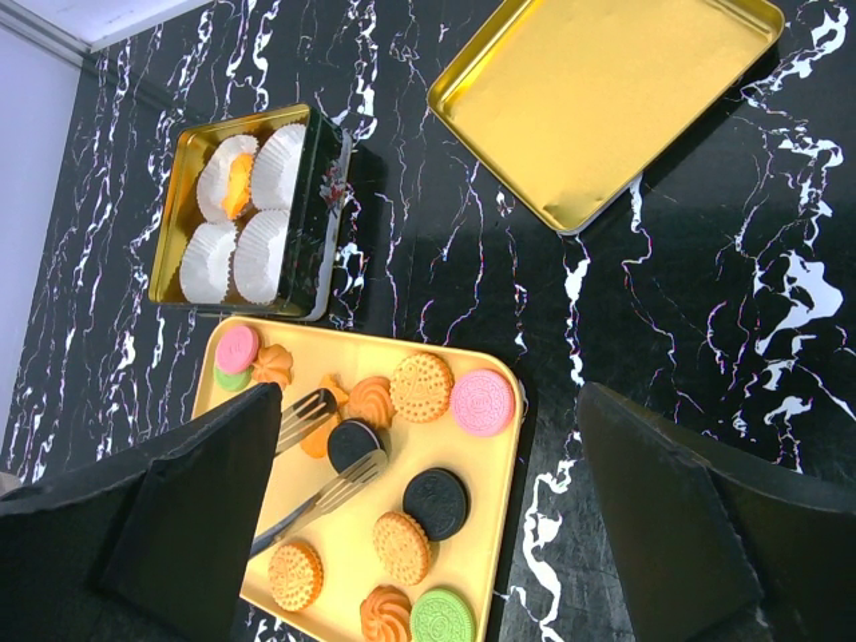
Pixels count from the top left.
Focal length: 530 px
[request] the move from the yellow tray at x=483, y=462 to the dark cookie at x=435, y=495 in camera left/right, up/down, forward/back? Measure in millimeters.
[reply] 32 to the left, then 22 down, then 0 back
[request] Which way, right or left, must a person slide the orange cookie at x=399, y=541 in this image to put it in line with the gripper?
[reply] right
